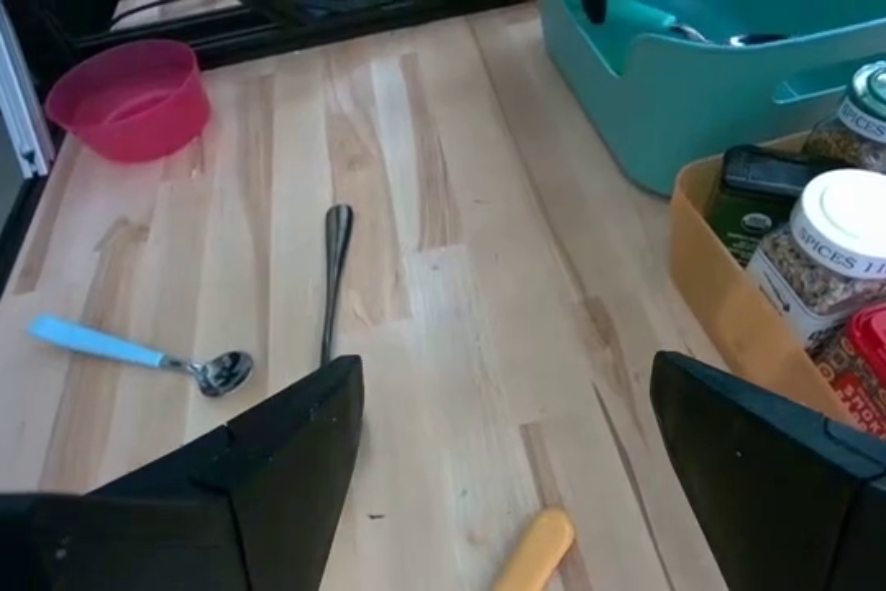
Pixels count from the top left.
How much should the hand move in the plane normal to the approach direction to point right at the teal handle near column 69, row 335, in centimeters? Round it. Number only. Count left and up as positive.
[+25, -8]

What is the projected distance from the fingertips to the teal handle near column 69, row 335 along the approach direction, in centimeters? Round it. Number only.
20

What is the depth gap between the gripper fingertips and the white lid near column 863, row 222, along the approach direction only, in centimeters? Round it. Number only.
9

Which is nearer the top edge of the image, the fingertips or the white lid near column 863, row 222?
the white lid near column 863, row 222

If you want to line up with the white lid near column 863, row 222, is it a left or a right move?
right

